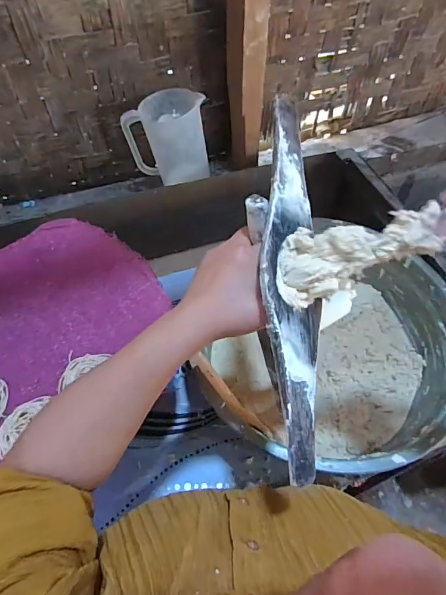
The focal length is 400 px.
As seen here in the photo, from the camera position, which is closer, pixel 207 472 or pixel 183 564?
pixel 183 564

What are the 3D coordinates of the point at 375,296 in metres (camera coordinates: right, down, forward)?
(0.281, -0.002, 0.732)

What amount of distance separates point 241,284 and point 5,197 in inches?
29.10

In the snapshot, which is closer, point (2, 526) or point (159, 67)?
point (2, 526)

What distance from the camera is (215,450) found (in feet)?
2.158

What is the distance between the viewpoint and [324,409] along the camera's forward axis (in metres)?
0.623

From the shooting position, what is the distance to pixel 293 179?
12.88 inches

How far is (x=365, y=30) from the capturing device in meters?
0.796

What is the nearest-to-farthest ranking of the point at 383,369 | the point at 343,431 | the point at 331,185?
1. the point at 343,431
2. the point at 383,369
3. the point at 331,185

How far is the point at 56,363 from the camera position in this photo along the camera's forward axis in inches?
20.57

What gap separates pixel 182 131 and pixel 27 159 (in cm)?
31.7

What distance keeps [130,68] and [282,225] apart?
21.73 inches

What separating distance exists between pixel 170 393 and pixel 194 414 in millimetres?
57

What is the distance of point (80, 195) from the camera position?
2.871 feet

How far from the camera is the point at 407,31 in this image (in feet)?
2.750

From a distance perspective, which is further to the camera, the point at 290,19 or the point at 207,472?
the point at 290,19

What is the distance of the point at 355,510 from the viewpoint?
1.171ft

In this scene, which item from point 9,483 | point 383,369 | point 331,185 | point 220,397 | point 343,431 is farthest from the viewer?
point 331,185

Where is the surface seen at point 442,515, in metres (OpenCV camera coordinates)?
(0.702, 0.698, 1.274)

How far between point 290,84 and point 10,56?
525mm

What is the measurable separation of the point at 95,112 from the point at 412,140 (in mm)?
726

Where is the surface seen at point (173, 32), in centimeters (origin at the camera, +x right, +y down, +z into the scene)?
(-8.4, -44.6, 66.9)

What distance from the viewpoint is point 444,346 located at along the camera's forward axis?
0.612 m
